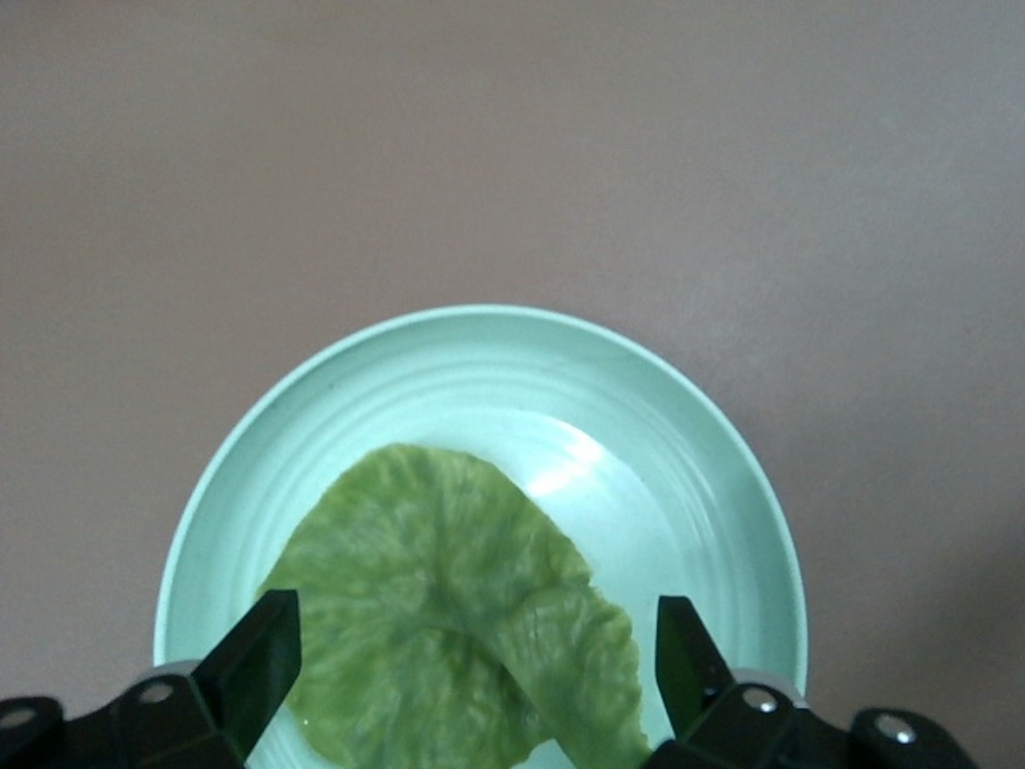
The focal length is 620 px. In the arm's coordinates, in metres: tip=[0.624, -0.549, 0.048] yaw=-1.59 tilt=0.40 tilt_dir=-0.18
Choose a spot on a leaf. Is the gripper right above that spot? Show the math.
Leaf: pixel (450, 616)
Going straight down, the gripper lands at: (478, 620)
Offset right in the image ~ -0.009 m
Offset up in the image ~ 0.001 m
Image right, in the arm's axes = (cos(yaw), sin(yaw)) = (cos(-1.59), sin(-1.59)) = (-0.019, -1.000)
Image up, in the arm's axes = (-sin(yaw), cos(yaw)) = (1.000, -0.019)
Move = offset right * image right + offset up * image up = -0.009 * (-0.019, -1.000) + 0.001 * (1.000, -0.019) = (0.001, 0.009) m
Goal = tip + move = (0.624, -0.549) + (0.001, 0.009) = (0.625, -0.540) m
Length of the move = sqrt(0.001**2 + 0.009**2) = 0.009 m
Lined up (within 0.02 m)? 0.009 < 0.02, so yes
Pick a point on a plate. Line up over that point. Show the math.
Plate: pixel (482, 377)
Going straight down, the gripper lands at: (478, 620)
Offset right in the image ~ 0.001 m
Offset up in the image ~ 0.083 m
Image right, in the arm's axes = (cos(yaw), sin(yaw)) = (cos(-1.59), sin(-1.59)) = (-0.019, -1.000)
Image up, in the arm's axes = (-sin(yaw), cos(yaw)) = (1.000, -0.019)
Move = offset right * image right + offset up * image up = 0.001 * (-0.019, -1.000) + 0.083 * (1.000, -0.019) = (0.083, -0.003) m
Goal = tip + move = (0.624, -0.549) + (0.083, -0.003) = (0.707, -0.552) m
Length of the move = sqrt(0.083**2 + (-0.003)**2) = 0.083 m
Lined up to begin with (within 0.02 m)? 0.083 >= 0.02, so no
